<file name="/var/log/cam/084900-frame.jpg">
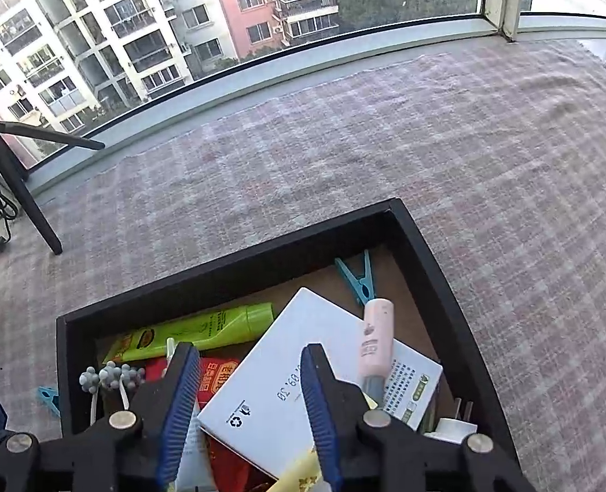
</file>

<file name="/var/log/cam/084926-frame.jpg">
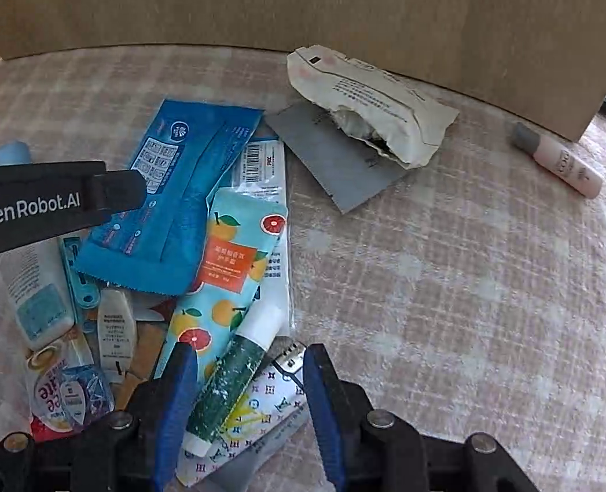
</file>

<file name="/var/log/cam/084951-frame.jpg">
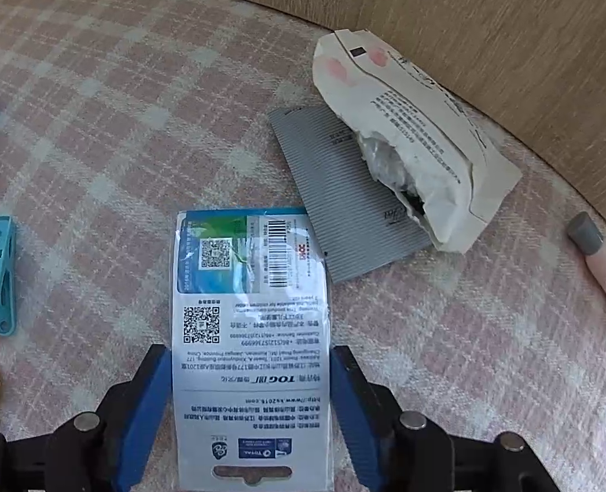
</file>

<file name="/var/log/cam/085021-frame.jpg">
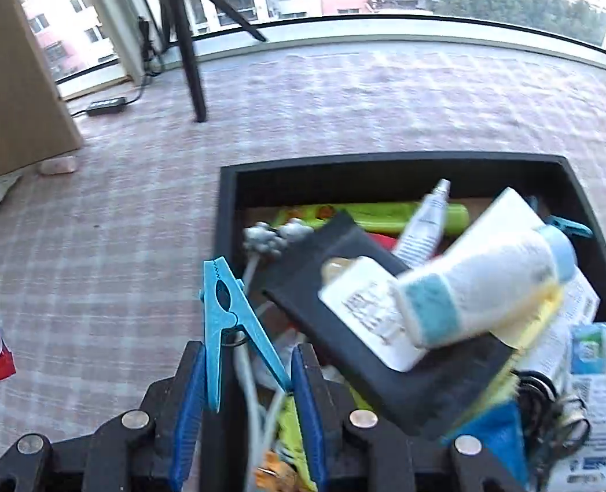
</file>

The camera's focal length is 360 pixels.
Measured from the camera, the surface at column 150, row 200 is 342 millimetres away.
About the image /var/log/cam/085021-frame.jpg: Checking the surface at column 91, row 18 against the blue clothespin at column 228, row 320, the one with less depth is the blue clothespin at column 228, row 320.
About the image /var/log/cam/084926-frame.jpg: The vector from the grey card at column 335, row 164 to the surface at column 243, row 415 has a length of 130 millimetres.
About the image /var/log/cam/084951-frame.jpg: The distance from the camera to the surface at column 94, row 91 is 148 millimetres.
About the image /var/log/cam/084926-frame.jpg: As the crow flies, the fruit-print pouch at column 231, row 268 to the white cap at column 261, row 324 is 30 millimetres.
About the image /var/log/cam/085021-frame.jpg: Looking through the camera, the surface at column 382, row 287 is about 209 millimetres away.
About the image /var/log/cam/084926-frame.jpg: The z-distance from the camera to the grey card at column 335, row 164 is 183 millimetres.
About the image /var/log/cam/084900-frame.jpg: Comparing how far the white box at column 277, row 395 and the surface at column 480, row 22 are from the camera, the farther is the surface at column 480, row 22.
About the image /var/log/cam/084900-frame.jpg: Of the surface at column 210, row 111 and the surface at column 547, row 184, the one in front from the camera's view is the surface at column 547, row 184.
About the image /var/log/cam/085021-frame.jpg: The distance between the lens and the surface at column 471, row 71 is 427 millimetres.
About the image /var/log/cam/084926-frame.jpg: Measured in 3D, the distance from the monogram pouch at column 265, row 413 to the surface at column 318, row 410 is 57 millimetres.
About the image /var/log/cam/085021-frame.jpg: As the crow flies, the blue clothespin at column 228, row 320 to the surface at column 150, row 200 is 262 millimetres.
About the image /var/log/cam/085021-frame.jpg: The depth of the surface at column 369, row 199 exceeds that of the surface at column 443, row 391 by 143 millimetres.
